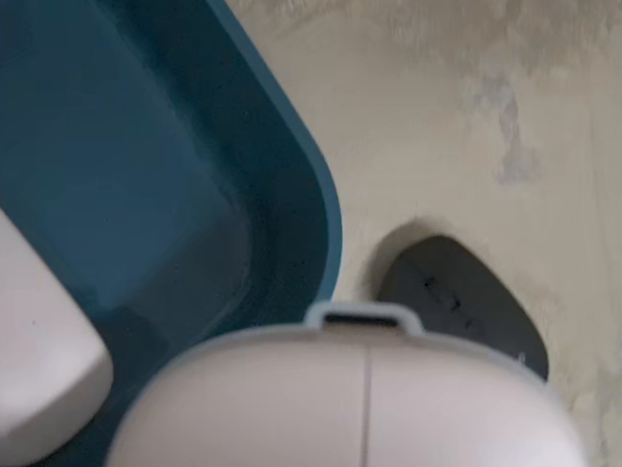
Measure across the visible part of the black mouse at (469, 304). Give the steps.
Real size: about 8.1 cm
Edges: (396, 256), (546, 354)
Size in pixels = sqrt((546 - 396)^2 + (354 - 256)^2) = 179 px
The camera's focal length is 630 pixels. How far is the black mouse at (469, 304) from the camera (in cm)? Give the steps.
Depth = focal length * real size / size in pixels = 630 * 8.1 / 179 = 28.5 cm
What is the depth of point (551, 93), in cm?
33.1
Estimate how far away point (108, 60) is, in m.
0.25
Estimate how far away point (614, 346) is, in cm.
33.8
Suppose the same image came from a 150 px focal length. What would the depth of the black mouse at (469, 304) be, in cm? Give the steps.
Depth = focal length * real size / size in pixels = 150 * 8.1 / 179 = 6.8 cm
